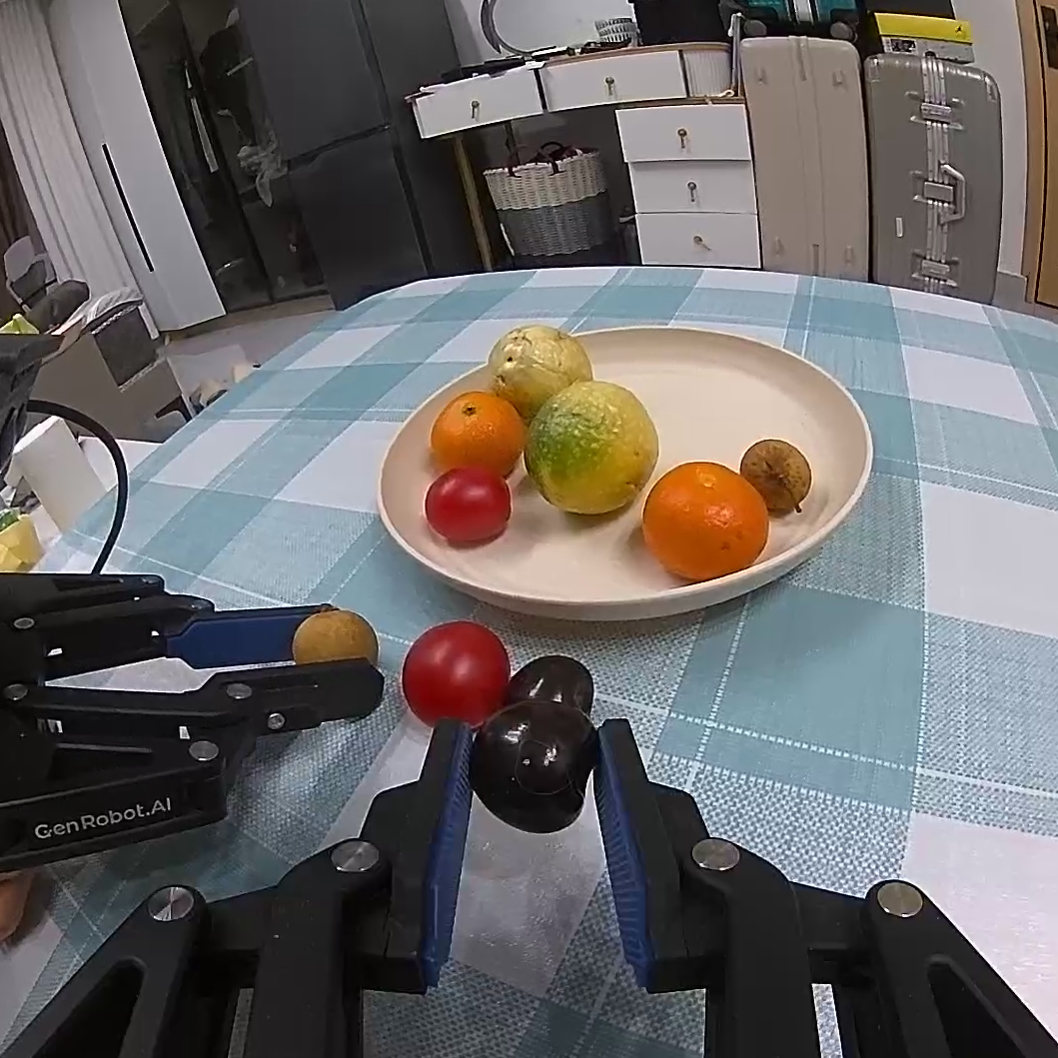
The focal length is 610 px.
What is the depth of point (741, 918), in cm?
6.4
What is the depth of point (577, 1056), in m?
0.111
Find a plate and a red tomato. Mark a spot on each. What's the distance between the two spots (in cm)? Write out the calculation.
Plate: pixel (714, 394), depth ≈ 28.8 cm
Red tomato: pixel (454, 673), depth ≈ 16.9 cm
Difference in the image plane ≈ 16.7 cm
Depth difference = 28.8 − 16.9 = 11.9 cm
Straight-line distance = √(difference in the image plane² + depth difference²) = √(16.7² + 11.9²) = 20.5 cm
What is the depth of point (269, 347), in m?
2.253
